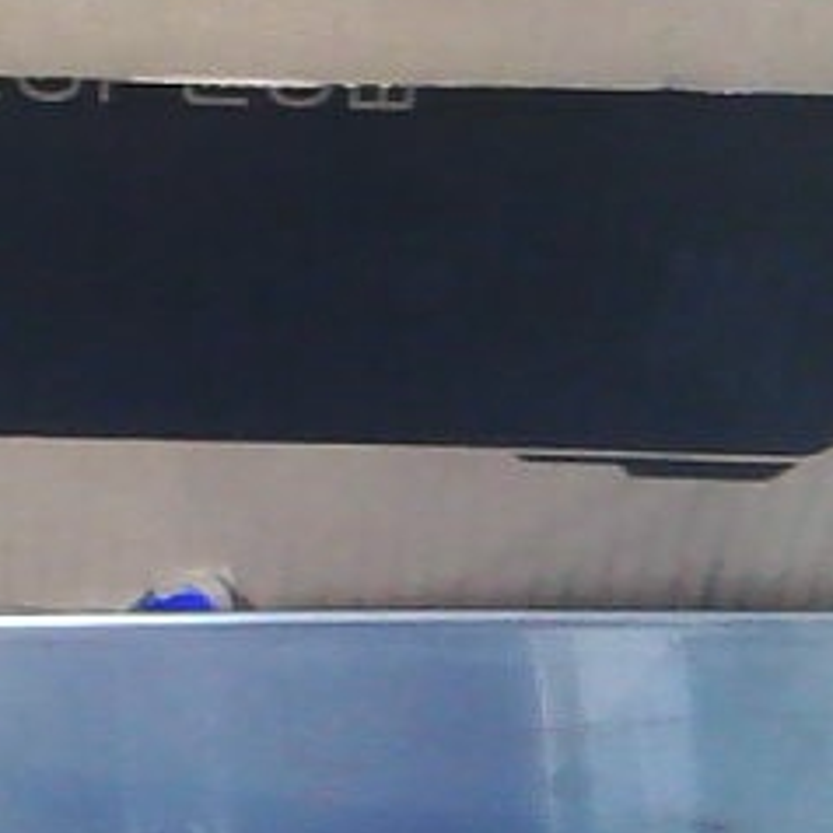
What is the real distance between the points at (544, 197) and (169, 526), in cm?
8.8
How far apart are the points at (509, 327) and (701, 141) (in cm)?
4.3
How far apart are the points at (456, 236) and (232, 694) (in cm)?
10.2
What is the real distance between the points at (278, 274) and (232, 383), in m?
0.02
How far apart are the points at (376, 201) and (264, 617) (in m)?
0.09
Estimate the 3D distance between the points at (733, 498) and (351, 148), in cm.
9.9
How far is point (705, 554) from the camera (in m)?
0.30
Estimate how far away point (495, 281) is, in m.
0.27
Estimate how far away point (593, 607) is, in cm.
30.6
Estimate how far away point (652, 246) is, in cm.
26.8
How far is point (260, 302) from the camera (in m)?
0.27
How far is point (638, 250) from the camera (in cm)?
26.9
